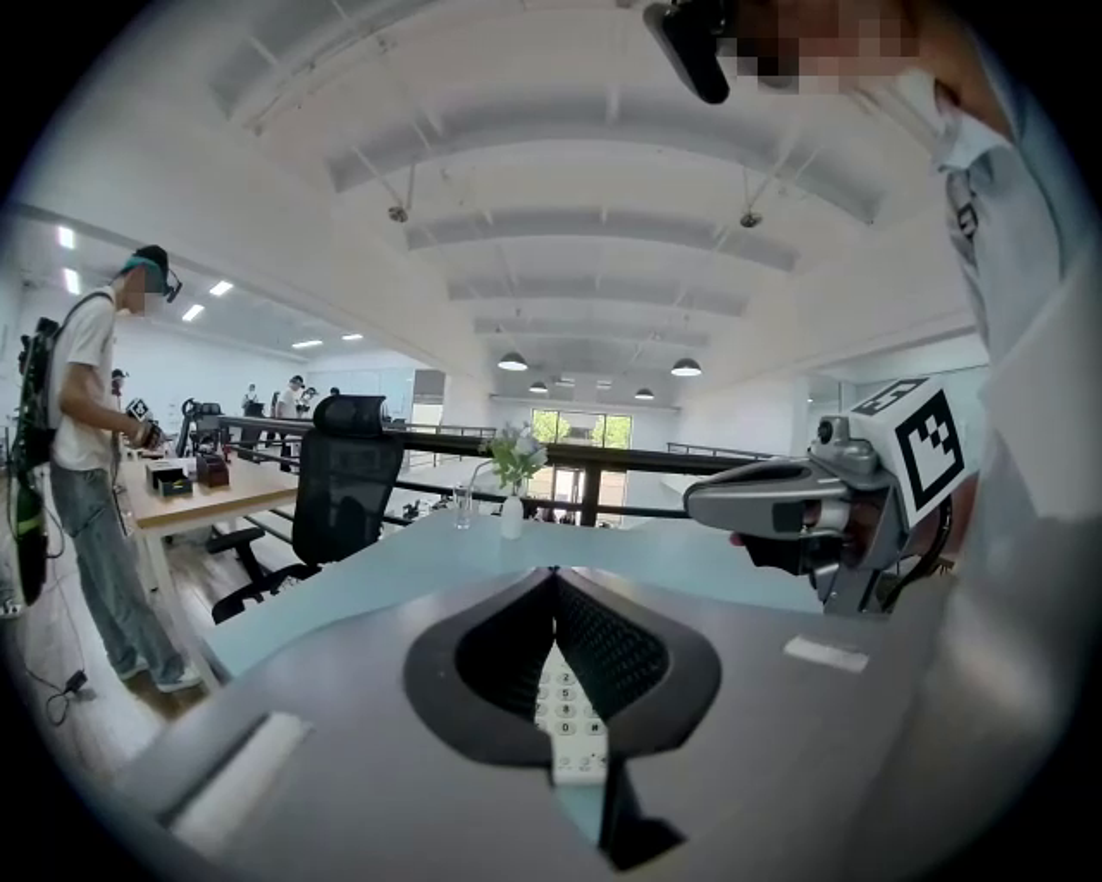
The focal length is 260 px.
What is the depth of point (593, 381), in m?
6.343
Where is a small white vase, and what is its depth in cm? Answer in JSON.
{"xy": [510, 510], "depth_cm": 71.4}
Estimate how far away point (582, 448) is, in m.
0.956
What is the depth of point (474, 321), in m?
5.450
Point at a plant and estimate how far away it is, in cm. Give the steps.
Pixel: (519, 455)
Edges: (498, 432), (530, 477)
Span in pixels = √((530 − 498)² + (477 − 432)²) = 55 px
True span ≈ 15.5 cm
Depth = focal length × true span / span in pixels = 260 × 15.5 / 55 = 73.3 cm
